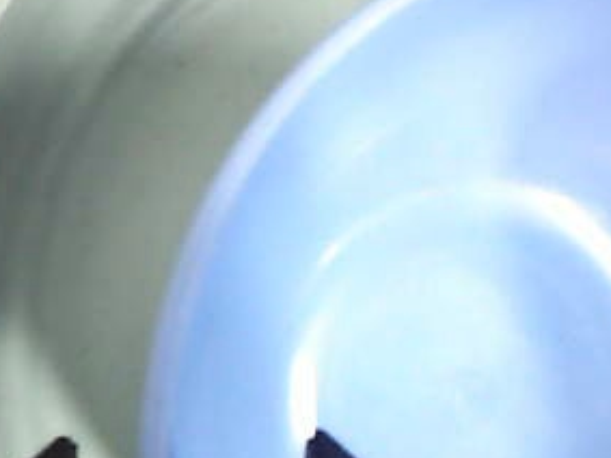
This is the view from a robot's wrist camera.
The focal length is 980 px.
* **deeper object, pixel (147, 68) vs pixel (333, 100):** pixel (147, 68)
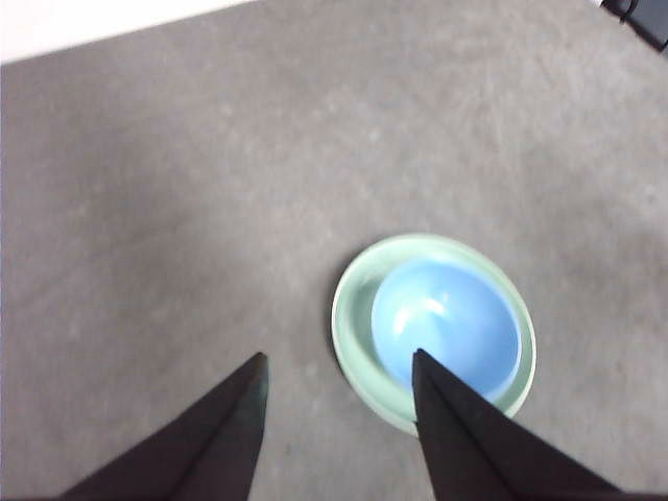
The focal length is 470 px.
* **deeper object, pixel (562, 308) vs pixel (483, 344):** pixel (562, 308)
